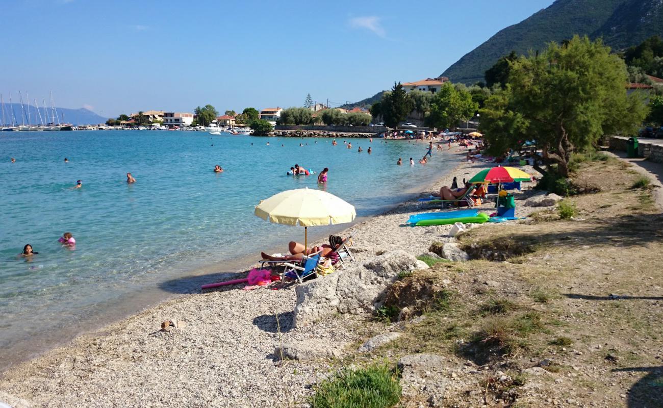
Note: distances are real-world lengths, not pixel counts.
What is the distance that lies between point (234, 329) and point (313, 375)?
294 cm

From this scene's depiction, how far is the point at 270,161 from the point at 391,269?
44120 mm

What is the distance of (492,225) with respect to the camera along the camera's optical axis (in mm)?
12383

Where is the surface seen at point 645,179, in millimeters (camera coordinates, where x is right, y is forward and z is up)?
(10049, 15602, 774)

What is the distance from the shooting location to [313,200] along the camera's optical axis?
10.2 metres

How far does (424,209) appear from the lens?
744 inches

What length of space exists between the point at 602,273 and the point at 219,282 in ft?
25.9

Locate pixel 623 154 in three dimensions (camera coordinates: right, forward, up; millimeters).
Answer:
(16178, 27000, 2722)

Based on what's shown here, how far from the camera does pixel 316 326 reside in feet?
23.9

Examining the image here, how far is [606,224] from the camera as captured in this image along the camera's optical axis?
35.3 feet

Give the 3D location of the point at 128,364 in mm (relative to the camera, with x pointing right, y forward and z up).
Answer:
(-3030, 7297, -2405)

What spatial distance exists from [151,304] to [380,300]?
17.7 ft

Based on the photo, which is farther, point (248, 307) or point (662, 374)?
point (248, 307)

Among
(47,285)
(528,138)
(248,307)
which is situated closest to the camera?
(248,307)

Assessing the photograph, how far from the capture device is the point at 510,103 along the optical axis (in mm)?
18812

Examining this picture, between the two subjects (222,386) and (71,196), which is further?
(71,196)

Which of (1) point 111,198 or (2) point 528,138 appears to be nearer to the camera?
(2) point 528,138

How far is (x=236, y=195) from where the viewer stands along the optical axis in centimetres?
2659

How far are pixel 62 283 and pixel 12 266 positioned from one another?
8.33ft

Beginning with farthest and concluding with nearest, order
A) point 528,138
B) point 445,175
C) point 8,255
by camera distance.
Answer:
point 445,175, point 528,138, point 8,255

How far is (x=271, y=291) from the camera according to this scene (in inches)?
401

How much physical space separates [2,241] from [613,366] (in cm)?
1766

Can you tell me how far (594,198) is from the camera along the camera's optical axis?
48.4 ft
